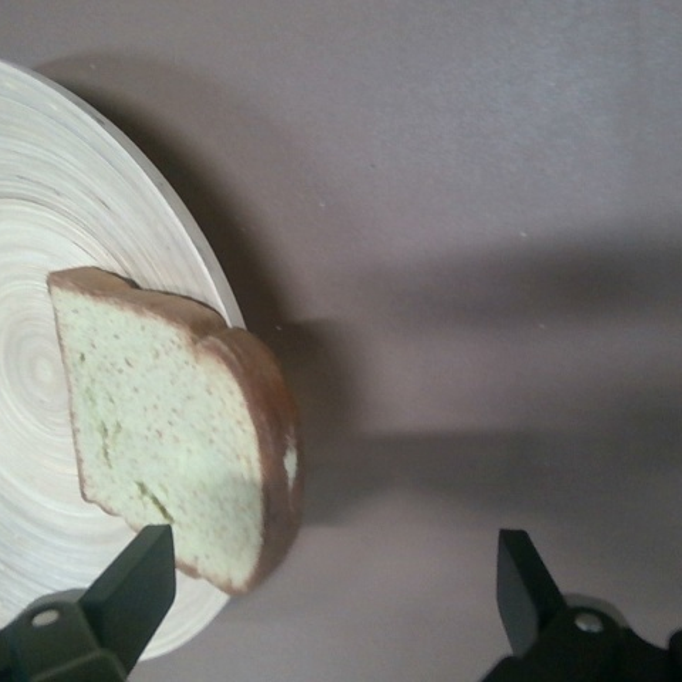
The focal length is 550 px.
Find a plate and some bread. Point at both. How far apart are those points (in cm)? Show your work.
Plate: pixel (4, 284), depth ≈ 28.6 cm
Bread: pixel (175, 441), depth ≈ 20.9 cm
Difference in the image plane ≈ 13.7 cm
Depth difference = 28.6 - 20.9 = 7.7 cm
Total distance = √(difference in the image plane² + depth difference²) = √(13.7² + 7.7²) = 15.7 cm
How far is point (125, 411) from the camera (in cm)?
23.0
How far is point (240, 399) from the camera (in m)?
0.178
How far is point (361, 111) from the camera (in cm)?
21.0
